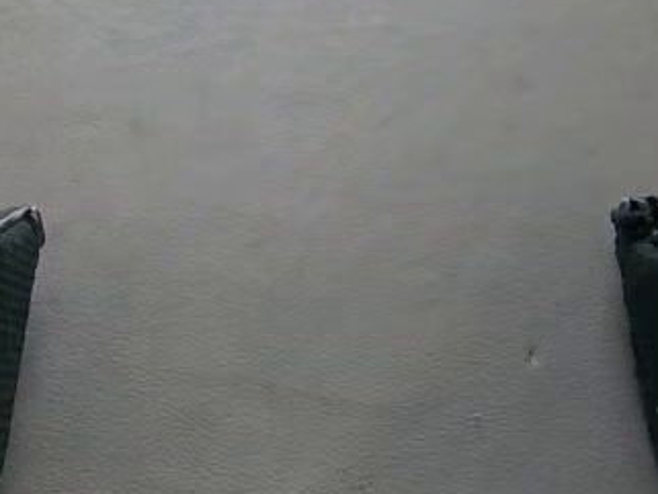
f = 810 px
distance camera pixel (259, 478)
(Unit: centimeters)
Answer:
About 9.4 cm from the camera.
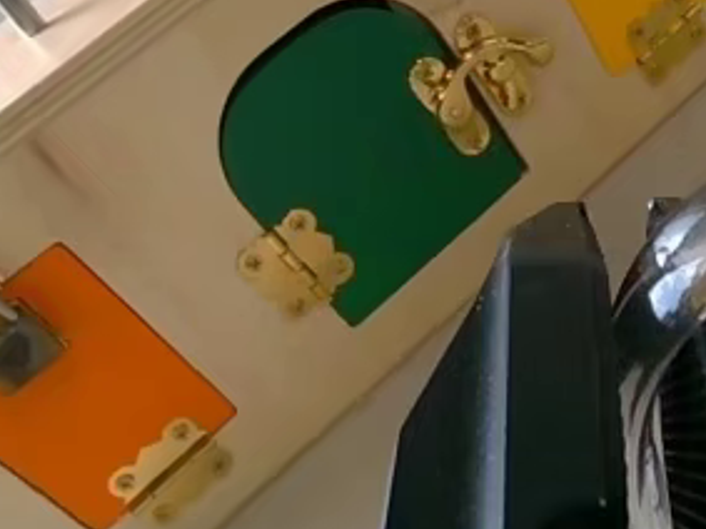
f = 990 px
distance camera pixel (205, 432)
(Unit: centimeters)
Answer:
About 28.4 cm from the camera.
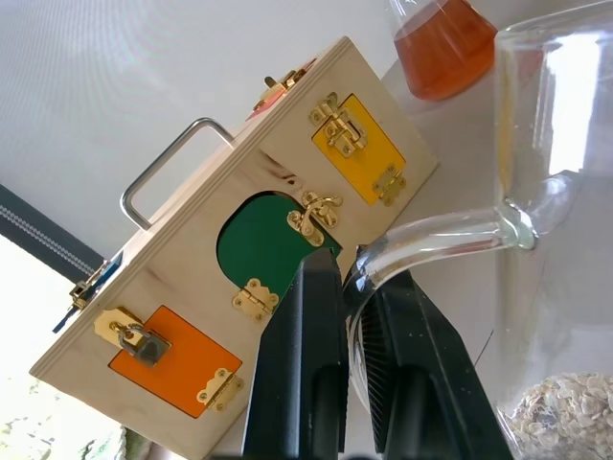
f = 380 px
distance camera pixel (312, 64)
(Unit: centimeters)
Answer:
About 26.8 cm from the camera.
